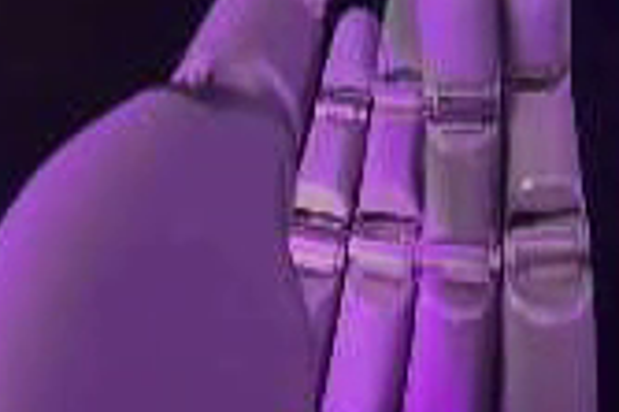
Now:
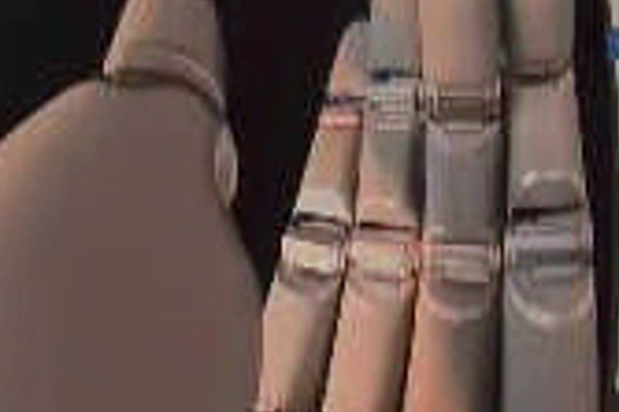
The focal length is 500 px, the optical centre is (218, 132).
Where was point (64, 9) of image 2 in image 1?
out of view
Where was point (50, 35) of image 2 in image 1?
[59, 16]
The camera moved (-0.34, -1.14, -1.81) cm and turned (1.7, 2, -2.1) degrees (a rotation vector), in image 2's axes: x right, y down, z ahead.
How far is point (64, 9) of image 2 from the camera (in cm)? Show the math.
Match in image 1: out of view, so can't triangulate
Estimated depth ≈ 90.6 cm
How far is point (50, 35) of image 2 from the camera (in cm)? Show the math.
Match in image 1: (59, 16)
Lens distortion: too large to triangulate
Estimated depth ≈ 89.9 cm
